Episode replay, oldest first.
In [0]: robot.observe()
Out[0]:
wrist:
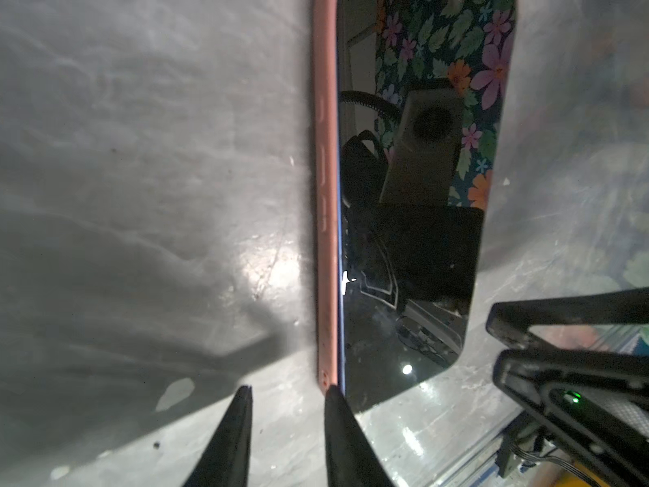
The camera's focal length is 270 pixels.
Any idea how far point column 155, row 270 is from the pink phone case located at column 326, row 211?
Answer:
54 millimetres
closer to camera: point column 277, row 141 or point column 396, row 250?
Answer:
point column 277, row 141
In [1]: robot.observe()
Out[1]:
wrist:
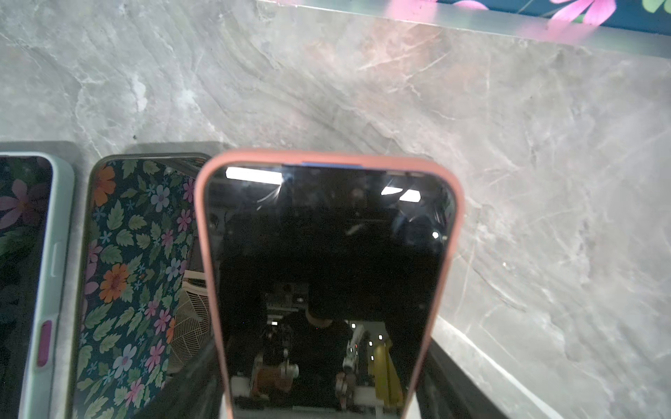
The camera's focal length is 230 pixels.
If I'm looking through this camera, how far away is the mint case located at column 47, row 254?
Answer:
122 millimetres
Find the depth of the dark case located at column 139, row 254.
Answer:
644 millimetres
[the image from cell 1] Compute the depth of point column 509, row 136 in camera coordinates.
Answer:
150 millimetres
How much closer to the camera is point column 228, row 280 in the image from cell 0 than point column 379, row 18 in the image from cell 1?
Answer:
80 millimetres
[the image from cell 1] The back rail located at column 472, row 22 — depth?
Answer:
163 millimetres
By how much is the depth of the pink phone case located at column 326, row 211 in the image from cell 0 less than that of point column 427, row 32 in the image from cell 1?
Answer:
70 millimetres
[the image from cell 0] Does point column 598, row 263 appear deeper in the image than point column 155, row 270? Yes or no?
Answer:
yes
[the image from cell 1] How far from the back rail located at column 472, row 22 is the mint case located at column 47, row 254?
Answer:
292 millimetres
